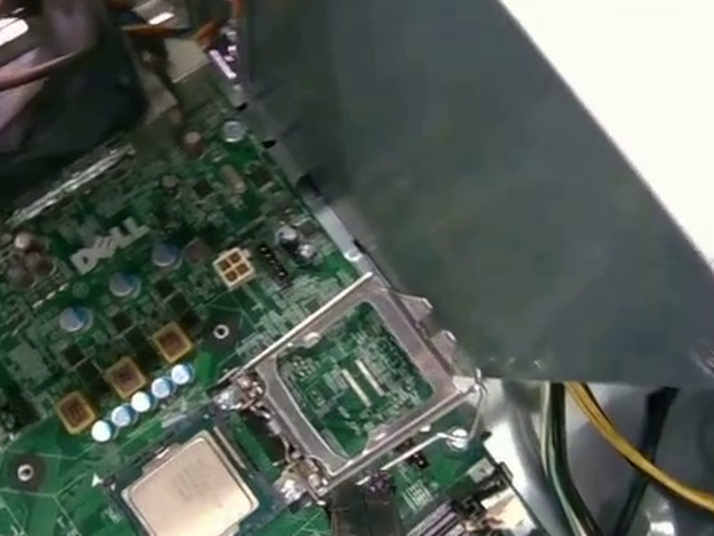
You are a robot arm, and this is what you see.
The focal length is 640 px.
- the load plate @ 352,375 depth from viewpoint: 21.8 centimeters
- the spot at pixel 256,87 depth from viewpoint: 21.9 centimeters
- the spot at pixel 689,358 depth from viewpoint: 10.4 centimeters
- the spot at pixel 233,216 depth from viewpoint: 21.9 centimeters
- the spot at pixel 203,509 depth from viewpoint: 19.8 centimeters
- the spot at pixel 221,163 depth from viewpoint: 22.2 centimeters
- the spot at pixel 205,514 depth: 19.8 centimeters
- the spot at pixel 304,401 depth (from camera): 21.4 centimeters
